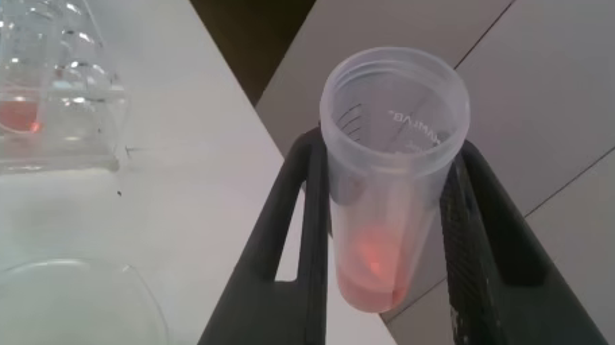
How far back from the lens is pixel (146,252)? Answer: 12.9 inches
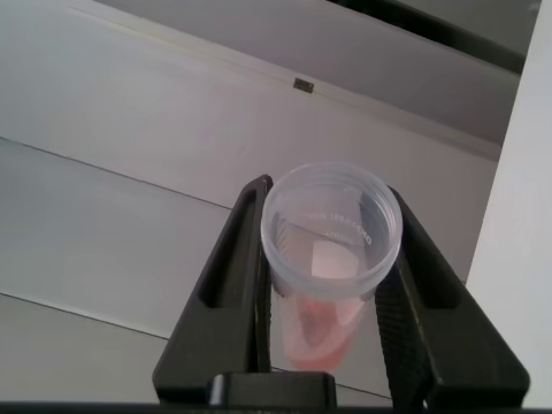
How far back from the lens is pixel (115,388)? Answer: 36.6 inches
